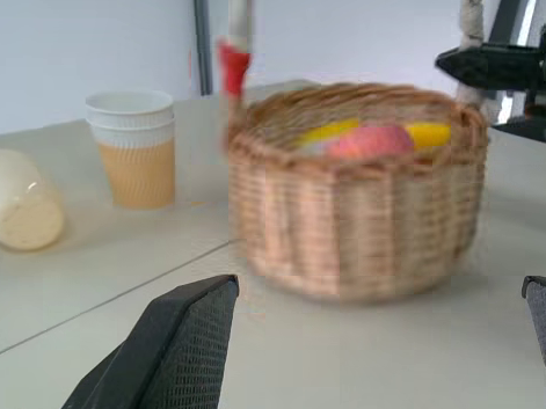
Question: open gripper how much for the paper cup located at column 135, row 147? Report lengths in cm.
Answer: 6.1

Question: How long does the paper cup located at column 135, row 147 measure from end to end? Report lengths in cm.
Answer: 10.6

